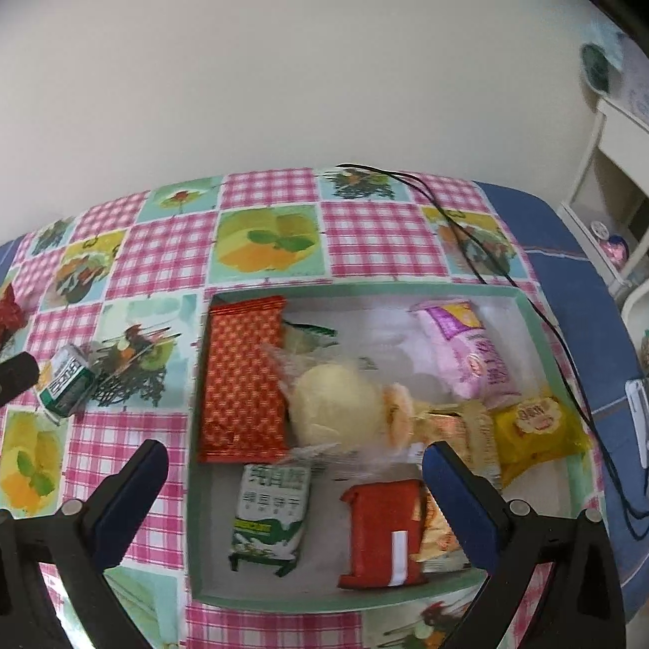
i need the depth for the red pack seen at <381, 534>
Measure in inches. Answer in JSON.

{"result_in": 6.0}

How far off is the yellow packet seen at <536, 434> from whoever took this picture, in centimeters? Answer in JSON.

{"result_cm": 15.0}

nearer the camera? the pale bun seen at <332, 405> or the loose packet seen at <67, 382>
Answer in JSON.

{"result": "pale bun"}

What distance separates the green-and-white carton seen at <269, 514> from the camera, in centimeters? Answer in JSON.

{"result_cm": 16.3}

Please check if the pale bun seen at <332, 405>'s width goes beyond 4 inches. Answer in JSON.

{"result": false}

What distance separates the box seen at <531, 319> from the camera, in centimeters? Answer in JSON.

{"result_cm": 21.9}

